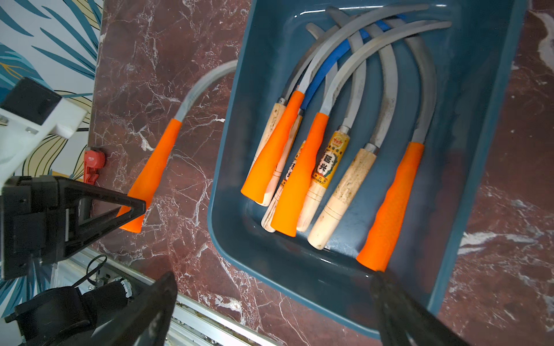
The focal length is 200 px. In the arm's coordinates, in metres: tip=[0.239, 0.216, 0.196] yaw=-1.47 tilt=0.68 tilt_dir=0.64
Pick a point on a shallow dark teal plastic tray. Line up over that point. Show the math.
Shallow dark teal plastic tray: at (324, 278)
Spot straight below the gripper: (321, 227)
Offset right in the image: about 0.001 m
Offset up in the image: about -0.055 m
Image right, in the arm's axes = (cos(yaw), sin(yaw)) = (cos(-1.47), sin(-1.47)) = (0.101, -0.995)
Image up, in the arm's axes = (-sin(yaw), cos(yaw)) = (0.995, 0.101)
Move = offset right * image right + offset up * image up = 0.001 * (0.101, -0.995) + (-0.055) * (0.995, 0.101) = (-0.055, -0.007) m
Target = tip + move = (0.239, 0.216) + (-0.055, -0.007) = (0.184, 0.209) m
Distance to move = sqrt((-0.055)^2 + (-0.007)^2) = 0.055 m
Lined up to begin with (within 0.02 m)? 0.055 >= 0.02, so no
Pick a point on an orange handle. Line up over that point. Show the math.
Orange handle: at (376, 254)
Spot straight below the gripper: (321, 227)
Offset right in the image: about 0.060 m
Offset up in the image: about -0.024 m
Image right, in the arm's axes = (cos(yaw), sin(yaw)) = (cos(-1.47), sin(-1.47)) = (0.101, -0.995)
Image up, in the arm's axes = (-sin(yaw), cos(yaw)) = (0.995, 0.101)
Move = offset right * image right + offset up * image up = 0.060 * (0.101, -0.995) + (-0.024) * (0.995, 0.101) = (-0.018, -0.062) m
Target = tip + move = (0.239, 0.216) + (-0.018, -0.062) = (0.221, 0.154) m
Distance to move = sqrt((-0.018)^2 + (-0.062)^2) = 0.065 m
Lined up to begin with (within 0.02 m)? 0.065 >= 0.02, so no
